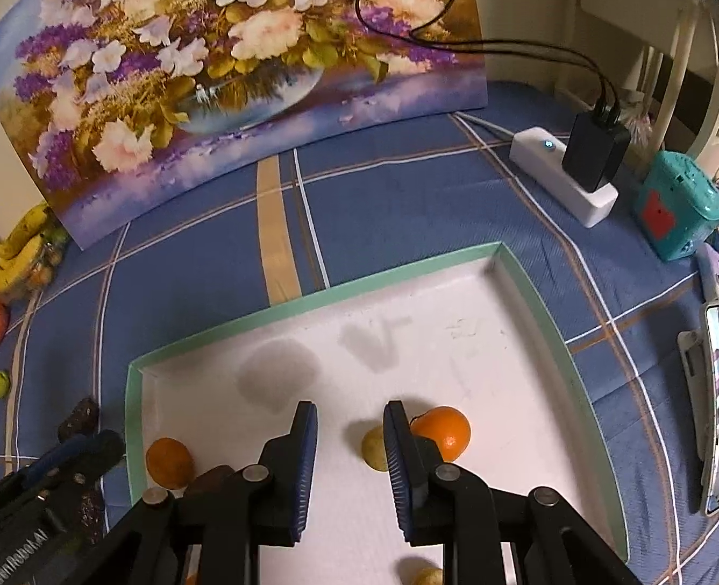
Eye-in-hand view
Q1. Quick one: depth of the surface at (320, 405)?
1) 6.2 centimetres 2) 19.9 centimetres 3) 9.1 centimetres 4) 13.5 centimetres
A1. 2) 19.9 centimetres

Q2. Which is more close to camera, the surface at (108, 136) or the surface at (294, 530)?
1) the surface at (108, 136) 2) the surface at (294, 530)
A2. 2) the surface at (294, 530)

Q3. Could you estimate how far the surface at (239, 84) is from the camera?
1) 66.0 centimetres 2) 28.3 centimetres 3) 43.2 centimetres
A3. 2) 28.3 centimetres

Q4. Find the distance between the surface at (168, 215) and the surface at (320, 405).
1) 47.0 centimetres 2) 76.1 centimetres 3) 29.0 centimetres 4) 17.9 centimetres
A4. 3) 29.0 centimetres

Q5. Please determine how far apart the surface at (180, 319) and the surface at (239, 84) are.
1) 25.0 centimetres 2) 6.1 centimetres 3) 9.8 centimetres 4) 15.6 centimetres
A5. 1) 25.0 centimetres

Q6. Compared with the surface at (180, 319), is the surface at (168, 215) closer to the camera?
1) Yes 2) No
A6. 2) No

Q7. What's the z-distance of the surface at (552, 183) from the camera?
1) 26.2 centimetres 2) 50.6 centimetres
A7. 1) 26.2 centimetres

